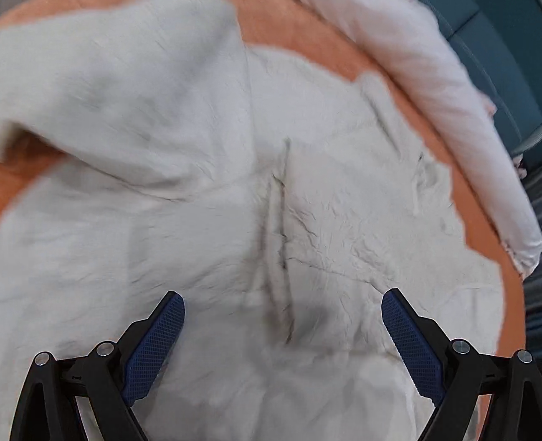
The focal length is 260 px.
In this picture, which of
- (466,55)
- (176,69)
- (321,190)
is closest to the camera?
(176,69)

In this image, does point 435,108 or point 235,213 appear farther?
point 435,108

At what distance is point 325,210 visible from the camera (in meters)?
0.190

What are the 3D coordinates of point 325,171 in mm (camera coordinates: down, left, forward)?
(-41, -46, 211)

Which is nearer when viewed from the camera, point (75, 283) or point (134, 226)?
point (75, 283)

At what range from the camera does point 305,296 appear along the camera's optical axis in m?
0.156

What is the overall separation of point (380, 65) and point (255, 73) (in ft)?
1.998

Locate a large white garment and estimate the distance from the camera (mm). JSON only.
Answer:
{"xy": [241, 202], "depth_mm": 176}

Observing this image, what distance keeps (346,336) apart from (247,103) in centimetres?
19.2

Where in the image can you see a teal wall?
[533, 26]

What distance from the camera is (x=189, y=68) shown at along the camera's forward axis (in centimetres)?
15.3

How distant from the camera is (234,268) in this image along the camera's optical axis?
0.155m

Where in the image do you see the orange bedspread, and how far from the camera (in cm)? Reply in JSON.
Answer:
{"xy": [294, 26], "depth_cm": 41.3}

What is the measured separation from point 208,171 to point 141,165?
0.151ft

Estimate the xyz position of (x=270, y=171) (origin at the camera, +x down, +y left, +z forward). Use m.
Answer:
(-0.038, 0.001, 0.197)

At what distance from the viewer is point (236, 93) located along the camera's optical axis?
0.190 metres

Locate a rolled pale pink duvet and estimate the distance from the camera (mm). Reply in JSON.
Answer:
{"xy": [429, 68], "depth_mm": 534}

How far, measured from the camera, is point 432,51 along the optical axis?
51.0cm

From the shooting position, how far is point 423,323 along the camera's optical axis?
0.077 meters

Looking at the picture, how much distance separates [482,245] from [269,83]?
2.057ft

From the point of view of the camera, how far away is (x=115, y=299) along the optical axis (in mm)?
114
